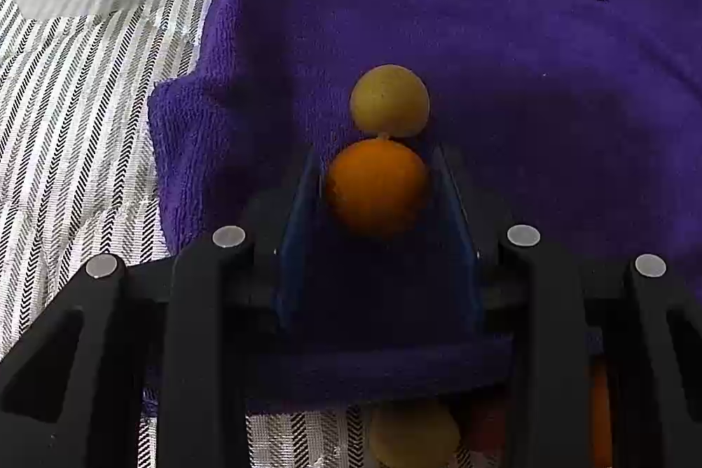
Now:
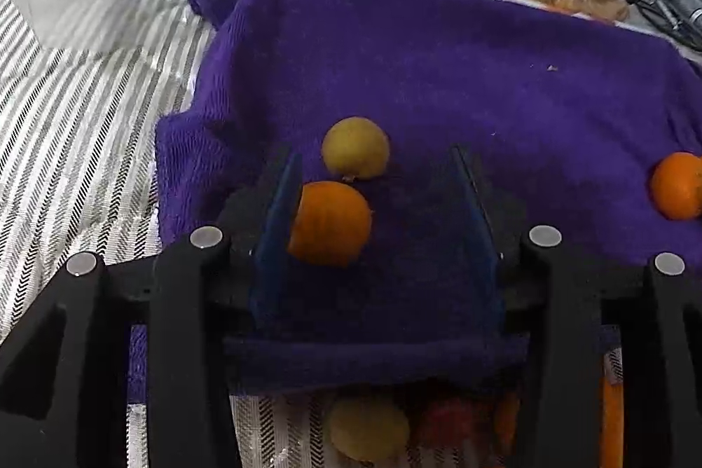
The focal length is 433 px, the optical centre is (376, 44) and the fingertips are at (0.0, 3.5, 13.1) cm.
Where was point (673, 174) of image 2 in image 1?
out of view
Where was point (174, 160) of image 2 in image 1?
[172, 136]
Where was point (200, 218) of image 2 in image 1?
[207, 203]
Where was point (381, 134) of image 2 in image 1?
[418, 83]
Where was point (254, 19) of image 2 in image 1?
out of view
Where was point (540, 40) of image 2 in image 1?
out of view
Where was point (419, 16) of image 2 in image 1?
out of view
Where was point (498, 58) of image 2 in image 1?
out of view
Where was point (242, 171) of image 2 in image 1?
[254, 145]
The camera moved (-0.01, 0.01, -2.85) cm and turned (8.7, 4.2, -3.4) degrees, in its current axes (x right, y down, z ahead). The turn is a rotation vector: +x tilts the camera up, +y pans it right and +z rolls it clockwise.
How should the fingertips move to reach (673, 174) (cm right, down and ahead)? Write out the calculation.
Same point in image 1: out of view, so can't triangulate
Depth by eye ~ 18.9 cm
Right of the camera ~ 16.4 cm
Down from the camera ~ 7.2 cm
Offset = (right, down, depth) - fingertips = (16.4, 7.2, 18.9) - (0.0, 3.5, 13.1) = (16.4, 3.7, 5.8) cm
If I closed now, would that point be between the fingertips? no
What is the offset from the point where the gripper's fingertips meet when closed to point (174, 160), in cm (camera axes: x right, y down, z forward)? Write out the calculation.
Same point in image 1: (172, 136)
Lens distortion: significant, but it mostly cancels in the depth
With the camera's turn undone = (172, 136) rotated by (-8.7, -4.2, 3.4) degrees = (114, 198)
Disparity in x = 114 - 174 = -60 px
Pixels from centre = 114 - 376 = -262 px
Depth = (focal length * move right - pixels from centre * move ahead) / disparity = (433 * (-0.01) - (-262) * (-2.85)) / (-60) = (-4.33 - 746.7) / (-60) = -751.03 / (-60) = 12.5 cm
Right of the camera ~ -6.5 cm
Down from the camera ~ 3.8 cm
Offset = (right, down, depth) - fingertips = (-6.5, 3.8, 12.5) - (0.0, 3.5, 13.1) = (-6.5, 0.3, -0.6) cm
If I closed now, would that point be between the fingertips? no
